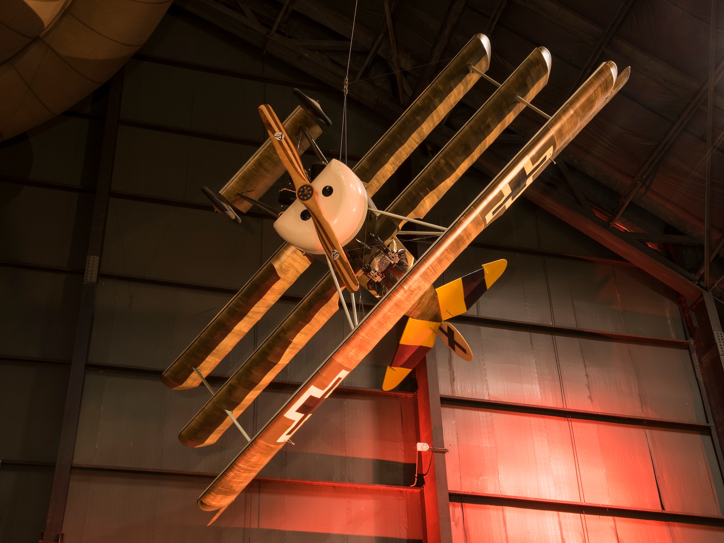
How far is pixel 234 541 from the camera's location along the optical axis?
7777 millimetres

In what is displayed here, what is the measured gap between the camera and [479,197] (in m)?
5.11

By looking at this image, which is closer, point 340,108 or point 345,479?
point 345,479

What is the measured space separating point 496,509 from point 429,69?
6.52 meters

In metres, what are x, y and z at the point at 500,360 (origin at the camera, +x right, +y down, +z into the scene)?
(1.99, 1.27, 9.48)

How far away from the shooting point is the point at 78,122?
392 inches

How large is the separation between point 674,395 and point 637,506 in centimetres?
187

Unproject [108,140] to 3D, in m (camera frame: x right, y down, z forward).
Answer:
(-3.65, -1.88, 9.59)

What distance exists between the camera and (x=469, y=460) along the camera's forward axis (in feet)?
28.6

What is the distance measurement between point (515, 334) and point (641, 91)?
3920mm

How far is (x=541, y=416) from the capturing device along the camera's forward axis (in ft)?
30.2

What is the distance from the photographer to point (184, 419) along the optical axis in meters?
8.25

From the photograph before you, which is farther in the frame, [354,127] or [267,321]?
[354,127]

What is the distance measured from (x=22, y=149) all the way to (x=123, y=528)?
5488 millimetres

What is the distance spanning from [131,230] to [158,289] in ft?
3.20

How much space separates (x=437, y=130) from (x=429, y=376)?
163 inches

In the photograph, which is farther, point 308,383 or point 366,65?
point 366,65

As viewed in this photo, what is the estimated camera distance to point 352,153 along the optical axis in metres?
10.7

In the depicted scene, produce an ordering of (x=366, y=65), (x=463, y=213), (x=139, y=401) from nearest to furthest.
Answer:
1. (x=463, y=213)
2. (x=139, y=401)
3. (x=366, y=65)

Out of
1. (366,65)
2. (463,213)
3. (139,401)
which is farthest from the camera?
(366,65)

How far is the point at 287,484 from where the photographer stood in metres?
8.18

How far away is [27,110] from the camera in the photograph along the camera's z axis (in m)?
8.50

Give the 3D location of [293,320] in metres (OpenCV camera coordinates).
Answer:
(-0.67, 0.48, 6.44)
